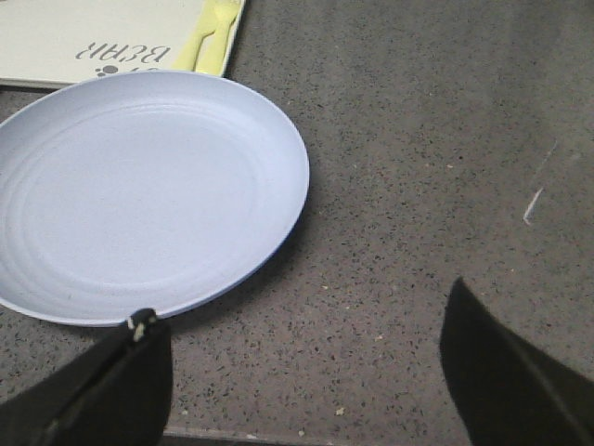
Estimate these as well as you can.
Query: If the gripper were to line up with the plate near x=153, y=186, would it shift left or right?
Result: left
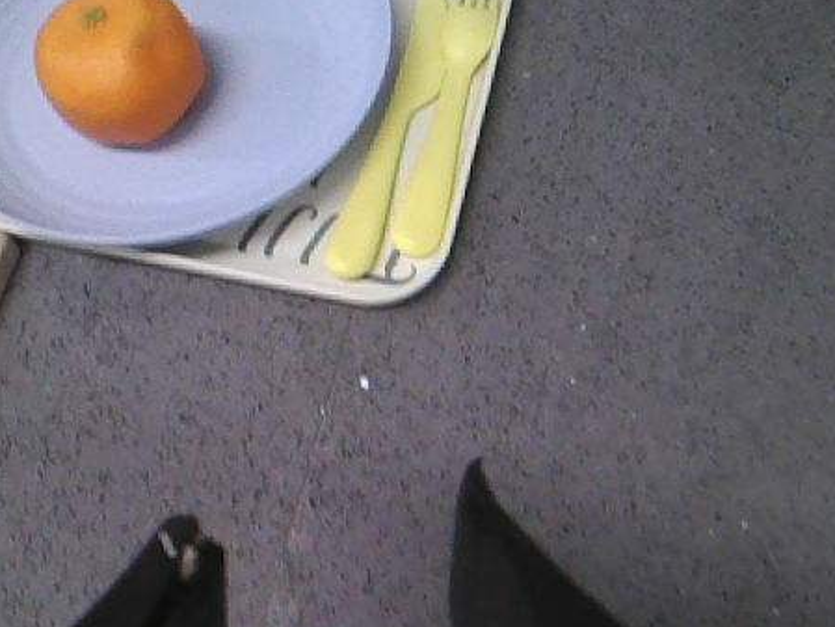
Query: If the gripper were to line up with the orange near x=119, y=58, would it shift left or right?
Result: left
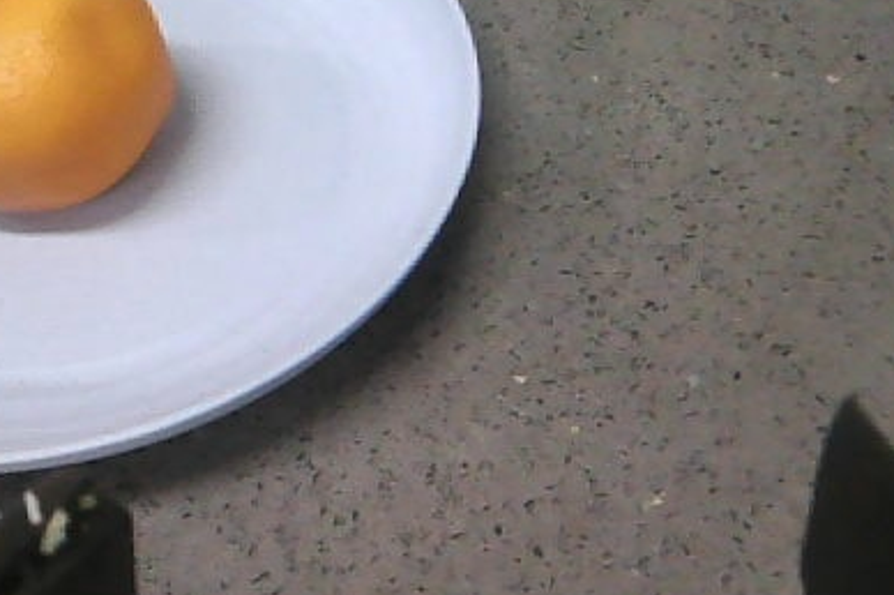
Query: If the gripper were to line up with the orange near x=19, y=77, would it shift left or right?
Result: left
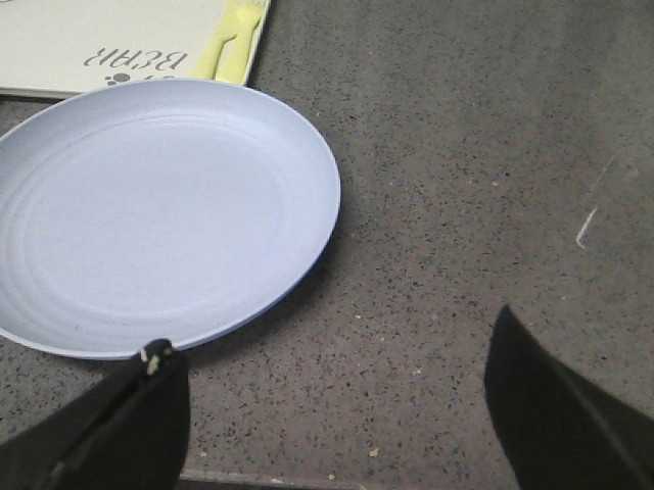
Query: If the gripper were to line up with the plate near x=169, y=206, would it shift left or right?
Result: left
